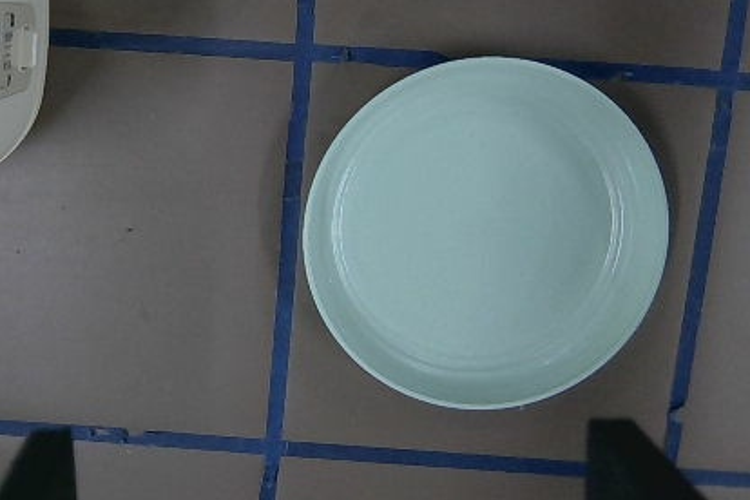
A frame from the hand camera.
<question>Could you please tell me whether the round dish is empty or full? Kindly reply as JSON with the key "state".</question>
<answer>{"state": "empty"}</answer>
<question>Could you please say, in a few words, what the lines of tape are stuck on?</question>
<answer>A greyish-brown flat surface</answer>
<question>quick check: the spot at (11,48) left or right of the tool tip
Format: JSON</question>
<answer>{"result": "left"}</answer>
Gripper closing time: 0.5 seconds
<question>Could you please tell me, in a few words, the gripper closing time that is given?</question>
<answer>0.5 seconds</answer>
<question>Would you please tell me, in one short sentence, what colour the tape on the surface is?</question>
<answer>The tape is blue.</answer>
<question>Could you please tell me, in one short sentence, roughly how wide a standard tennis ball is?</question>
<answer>A standard tennis ball is about 6.7 centimetres in diameter.</answer>
